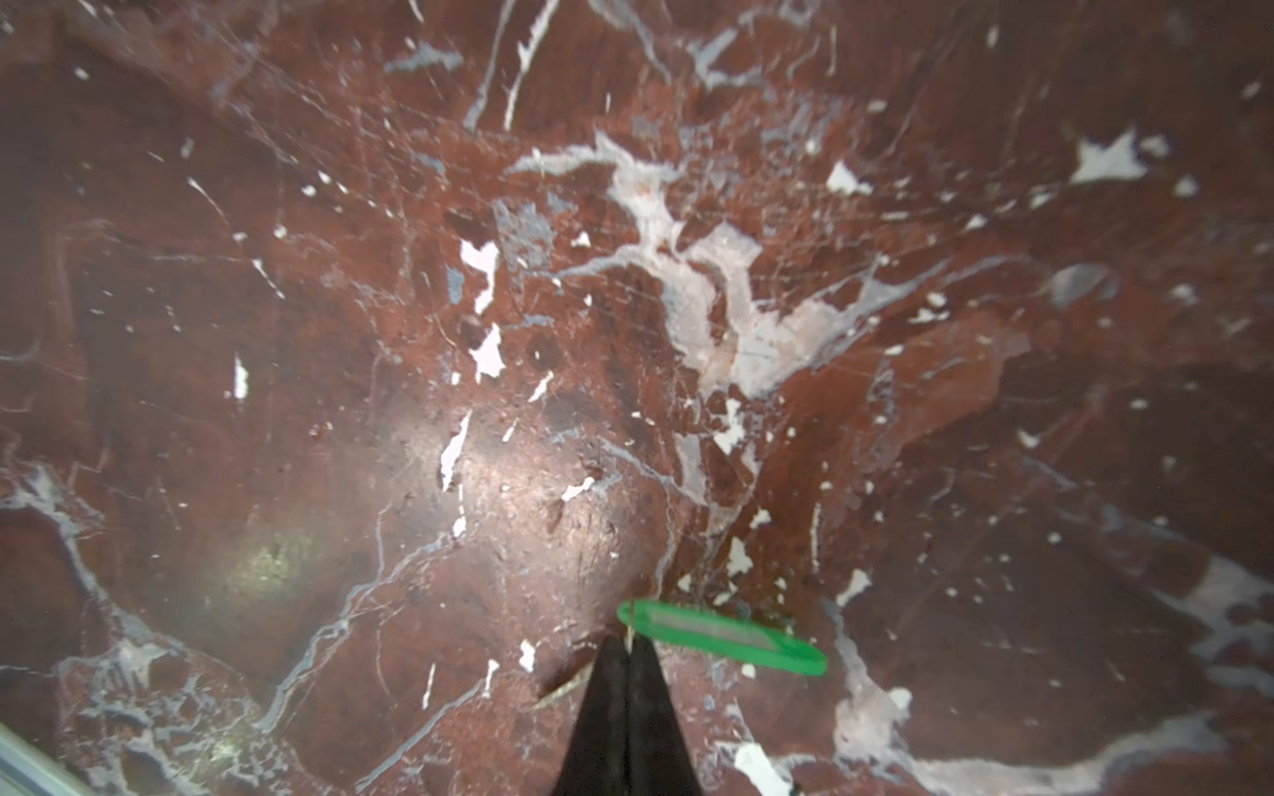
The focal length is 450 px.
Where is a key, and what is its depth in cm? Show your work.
Position in the image: (724, 638)
Opposite edges: (617, 610), (826, 661)
Size in pixels = sqrt((826 - 617)**2 + (661 - 610)**2) = 215 px
True size ~ 5.4 cm
Depth = focal length * true size / size in pixels = 450 * 5.4 / 215 = 11.3 cm
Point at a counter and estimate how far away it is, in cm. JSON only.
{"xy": [344, 276], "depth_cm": 12.7}
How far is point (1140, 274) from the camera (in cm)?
9.2
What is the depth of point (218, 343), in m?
0.138
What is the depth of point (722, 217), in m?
0.106
